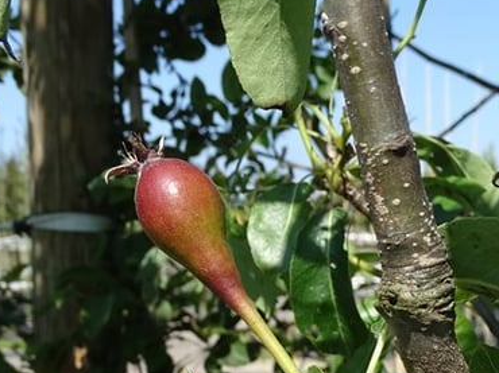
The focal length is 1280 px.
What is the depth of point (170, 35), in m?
0.734
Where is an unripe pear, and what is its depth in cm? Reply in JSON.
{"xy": [184, 218], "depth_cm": 28.8}
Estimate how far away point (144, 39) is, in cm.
72.9
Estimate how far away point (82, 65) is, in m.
0.699
